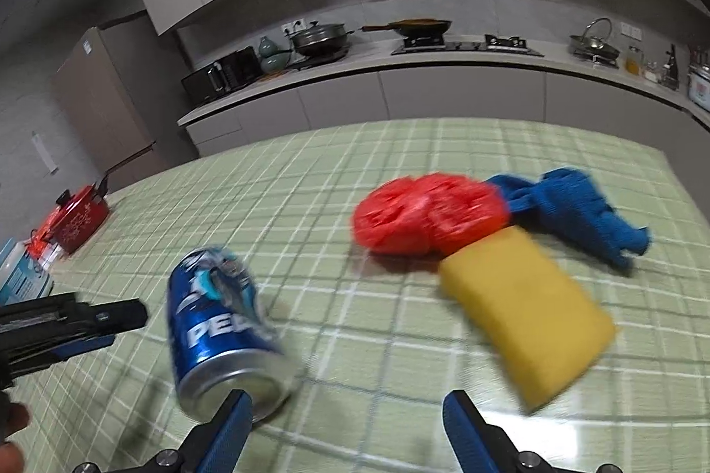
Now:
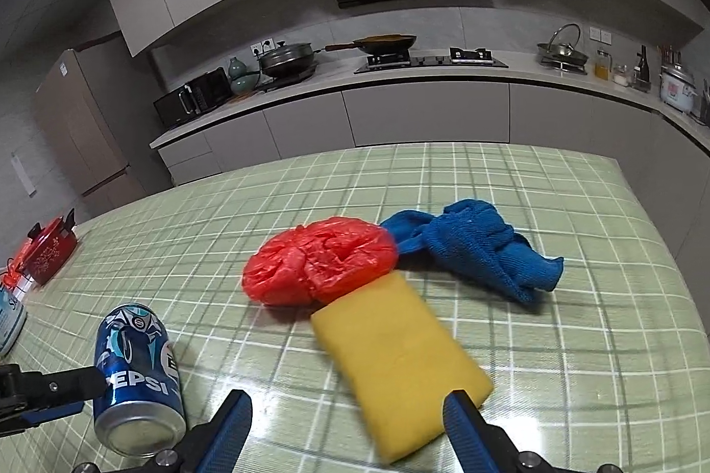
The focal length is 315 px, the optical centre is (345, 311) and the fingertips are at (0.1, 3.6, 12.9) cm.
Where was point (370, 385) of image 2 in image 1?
[518, 330]
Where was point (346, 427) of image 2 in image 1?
[486, 375]
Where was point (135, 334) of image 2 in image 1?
[225, 278]
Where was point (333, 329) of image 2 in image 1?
[469, 276]
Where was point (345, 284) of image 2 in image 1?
[471, 233]
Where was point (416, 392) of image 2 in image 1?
[560, 338]
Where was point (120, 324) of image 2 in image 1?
[207, 265]
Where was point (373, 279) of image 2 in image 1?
[493, 231]
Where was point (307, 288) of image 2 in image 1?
[431, 234]
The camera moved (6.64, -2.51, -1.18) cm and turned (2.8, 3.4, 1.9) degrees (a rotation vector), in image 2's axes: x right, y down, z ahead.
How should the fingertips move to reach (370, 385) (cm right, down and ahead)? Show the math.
Match in image 1: (518, 330)
Lens distortion: too large to triangulate
Depth by eye ≈ 15.6 cm
Right of the camera = (x − centre x) × depth / focal length = (370 − 345) × 15.6 / 315 = 1.2 cm
Down from the camera = (y − centre y) × depth / focal length = (385 − 311) × 15.6 / 315 = 3.7 cm
From the fingertips = (right, down, depth) − fingertips = (1.2, 3.7, 15.6) − (0.1, 3.6, 12.9) = (1.1, 0.1, 2.7) cm
Between the fingers? no
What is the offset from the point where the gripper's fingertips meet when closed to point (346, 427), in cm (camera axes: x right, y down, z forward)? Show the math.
Match in image 1: (486, 375)
Lens distortion: too large to triangulate
Depth by eye ≈ 16.8 cm
Right of the camera ≈ 0.0 cm
Down from the camera ≈ 6.5 cm
From the fingertips = (right, down, depth) − fingertips = (0.0, 6.5, 16.8) − (0.1, 3.6, 12.9) = (-0.1, 2.9, 3.9) cm
Between the fingers? no
